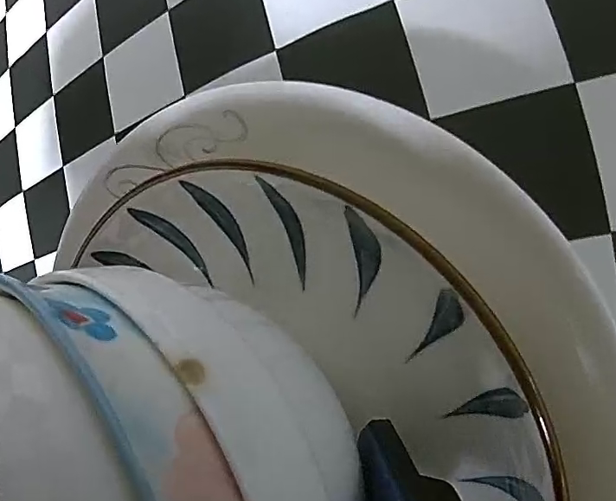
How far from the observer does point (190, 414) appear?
0.076 metres

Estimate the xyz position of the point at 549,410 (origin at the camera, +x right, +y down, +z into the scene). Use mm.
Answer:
(42, 26, 83)

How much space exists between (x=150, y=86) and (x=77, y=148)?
5.5 centimetres

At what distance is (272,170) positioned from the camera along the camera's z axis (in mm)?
113

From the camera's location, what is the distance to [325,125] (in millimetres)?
106

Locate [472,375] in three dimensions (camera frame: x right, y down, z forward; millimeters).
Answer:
(35, 25, 106)

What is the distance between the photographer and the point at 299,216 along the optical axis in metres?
0.123

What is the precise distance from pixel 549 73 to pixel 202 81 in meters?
0.118

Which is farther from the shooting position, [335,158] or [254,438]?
[335,158]

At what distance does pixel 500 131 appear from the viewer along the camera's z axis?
0.132m

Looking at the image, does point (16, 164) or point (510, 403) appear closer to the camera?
point (510, 403)

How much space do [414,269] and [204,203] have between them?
5.9cm

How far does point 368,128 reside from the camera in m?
0.101

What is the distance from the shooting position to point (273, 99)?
113mm

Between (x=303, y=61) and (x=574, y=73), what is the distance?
82mm

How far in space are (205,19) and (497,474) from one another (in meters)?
0.172

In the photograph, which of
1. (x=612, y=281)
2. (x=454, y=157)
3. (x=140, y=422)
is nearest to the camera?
(x=140, y=422)

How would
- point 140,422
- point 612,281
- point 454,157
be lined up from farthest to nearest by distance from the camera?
point 612,281
point 454,157
point 140,422

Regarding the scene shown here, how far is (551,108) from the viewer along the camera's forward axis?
124 millimetres

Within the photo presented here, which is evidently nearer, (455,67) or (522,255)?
(522,255)

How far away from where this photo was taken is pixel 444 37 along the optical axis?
13.7 cm

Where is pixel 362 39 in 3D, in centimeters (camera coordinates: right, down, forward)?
(1.7, -6.3, 15.0)

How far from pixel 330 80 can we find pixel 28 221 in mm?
189
